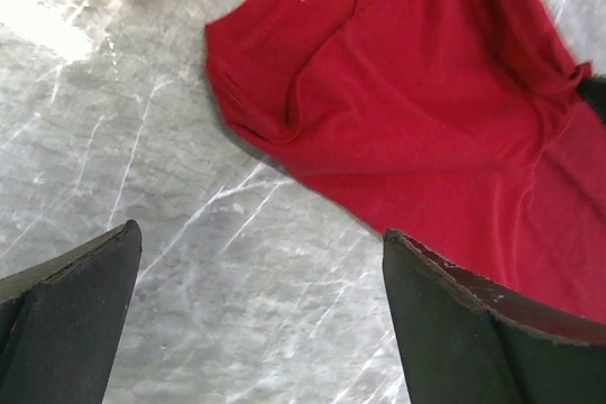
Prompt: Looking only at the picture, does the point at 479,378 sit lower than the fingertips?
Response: yes

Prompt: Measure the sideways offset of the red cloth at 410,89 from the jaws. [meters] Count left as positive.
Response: -0.101

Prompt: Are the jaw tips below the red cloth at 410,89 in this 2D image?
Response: yes

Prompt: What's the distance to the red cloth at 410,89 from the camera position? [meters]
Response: 0.325

